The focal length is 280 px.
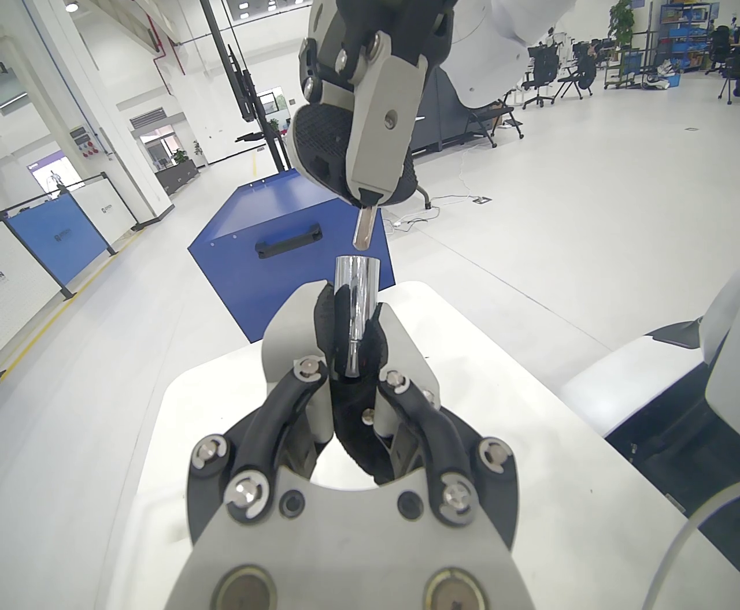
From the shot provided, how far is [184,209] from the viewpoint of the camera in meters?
5.527

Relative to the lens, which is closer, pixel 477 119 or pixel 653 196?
pixel 653 196

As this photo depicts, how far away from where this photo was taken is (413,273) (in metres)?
1.833

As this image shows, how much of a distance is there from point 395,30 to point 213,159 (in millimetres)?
7928

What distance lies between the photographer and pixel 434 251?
77.75 inches

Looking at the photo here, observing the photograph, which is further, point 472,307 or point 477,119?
point 477,119

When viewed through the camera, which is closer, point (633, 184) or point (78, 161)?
point (633, 184)

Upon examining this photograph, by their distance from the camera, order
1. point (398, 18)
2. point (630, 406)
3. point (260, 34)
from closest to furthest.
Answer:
point (398, 18)
point (630, 406)
point (260, 34)

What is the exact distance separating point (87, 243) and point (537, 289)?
17.993ft

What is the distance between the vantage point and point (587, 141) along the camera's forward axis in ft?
9.795

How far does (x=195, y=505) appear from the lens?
0.202 ft

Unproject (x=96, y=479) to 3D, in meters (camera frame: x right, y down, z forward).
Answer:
(-1.155, 0.758, 1.138)

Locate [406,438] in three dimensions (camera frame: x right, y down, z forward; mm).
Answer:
(15, 38, 80)

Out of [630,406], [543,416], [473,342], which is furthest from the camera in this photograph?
[630,406]

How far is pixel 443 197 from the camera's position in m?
2.715

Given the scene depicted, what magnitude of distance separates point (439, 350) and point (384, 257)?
0.900ft

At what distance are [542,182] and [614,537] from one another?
297.9 centimetres

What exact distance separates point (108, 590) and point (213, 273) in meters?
1.138

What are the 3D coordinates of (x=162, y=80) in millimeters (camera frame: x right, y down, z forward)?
(-3951, -4740, 5295)

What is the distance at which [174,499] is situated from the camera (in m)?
0.340

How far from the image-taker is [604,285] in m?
1.329

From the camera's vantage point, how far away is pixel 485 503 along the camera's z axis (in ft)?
0.201

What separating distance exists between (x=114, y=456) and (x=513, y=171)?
3.839 meters
